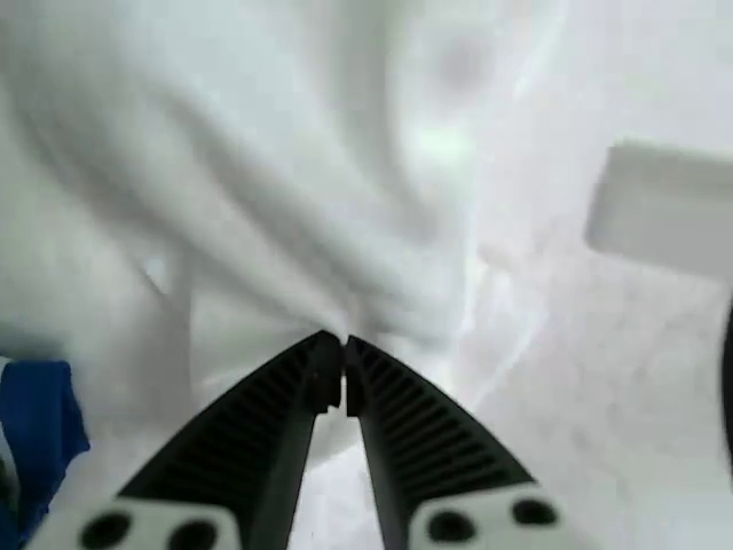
1. How distant is pixel x=275, y=289 from the white shirt at pixel x=288, y=173? No need to be exact. Answer in a sentence.
The distance of the white shirt at pixel x=288, y=173 from pixel x=275, y=289 is about 4 centimeters.
2. How distant is pixel x=701, y=258 from pixel x=540, y=519? No need to be exact. Answer in a sentence.
The distance of pixel x=540, y=519 from pixel x=701, y=258 is about 13 centimeters.
3. How distant is pixel x=17, y=41 from pixel x=218, y=163? No need to be exact. Answer in a sentence.
The distance of pixel x=218, y=163 from pixel x=17, y=41 is about 6 centimeters.
4. How distant is pixel x=596, y=324 from pixel x=348, y=306? No need to be exact. Answer in a sentence.
The distance of pixel x=348, y=306 from pixel x=596, y=324 is about 9 centimeters.
5. I'd like the distance from the camera to the white shirt at pixel x=288, y=173. No need to be exact. Answer in a sentence.
Seen from the camera, the white shirt at pixel x=288, y=173 lies at a depth of 15 centimeters.
6. Out of pixel x=540, y=519 and pixel x=17, y=41, which is closer in? Answer in a sentence.
For pixel x=540, y=519 versus pixel x=17, y=41, closer to the camera is pixel x=540, y=519.
7. Compute the depth of pixel x=218, y=163 in camera coordinates. No need to be exact. Answer in a sentence.
Pixel x=218, y=163 lies at roughly 15 centimeters from the camera.
8. At what distance from the camera does pixel x=596, y=324 appear? No need to be exact. Answer in a sentence.
Measured from the camera, pixel x=596, y=324 is 18 centimeters away.
